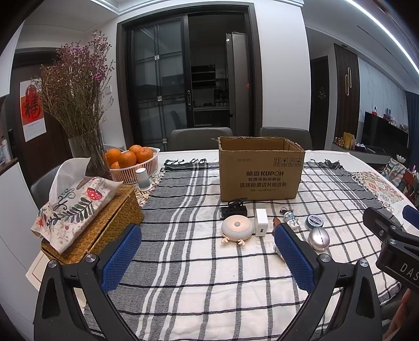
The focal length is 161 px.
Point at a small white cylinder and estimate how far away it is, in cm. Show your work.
Location: (143, 179)
Opposite edges: (139, 167), (146, 191)
Apparent span = √((146 − 139)² + (191 − 167)²) = 25 px
Physical span ≈ 8.5 cm
Depth = focal length × physical span / apparent span = 161 × 8.5 / 25 = 54.7 cm
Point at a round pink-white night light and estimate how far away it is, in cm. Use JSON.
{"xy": [237, 228], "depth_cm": 32.4}
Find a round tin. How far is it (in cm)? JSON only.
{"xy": [314, 222], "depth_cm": 32.2}
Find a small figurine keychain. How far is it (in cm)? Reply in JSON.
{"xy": [291, 219], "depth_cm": 34.3}
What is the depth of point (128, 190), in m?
0.357
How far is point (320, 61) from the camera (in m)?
2.048
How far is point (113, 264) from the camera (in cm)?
6.8
